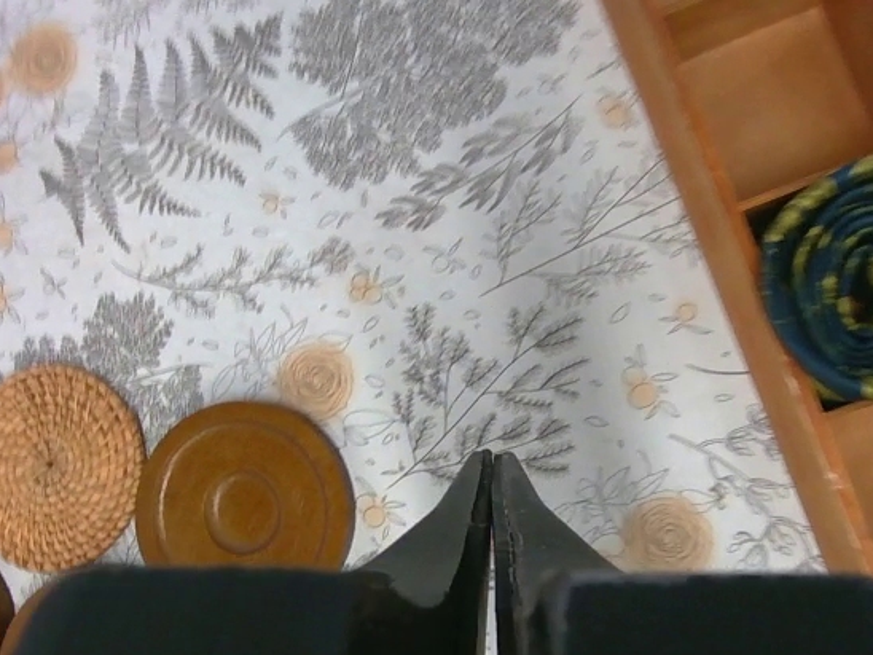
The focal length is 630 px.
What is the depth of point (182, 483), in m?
0.30
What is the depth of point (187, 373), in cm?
31.6
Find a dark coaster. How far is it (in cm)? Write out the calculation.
Pixel: (244, 488)
Opposite edges: (140, 481), (352, 487)
Apparent span = sqrt((352 - 140)^2 + (487 - 481)^2) = 212 px
True span ≈ 10.7 cm
Depth = focal length * true span / apparent span = 630 * 10.7 / 212 = 31.8 cm
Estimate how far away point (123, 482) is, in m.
0.31
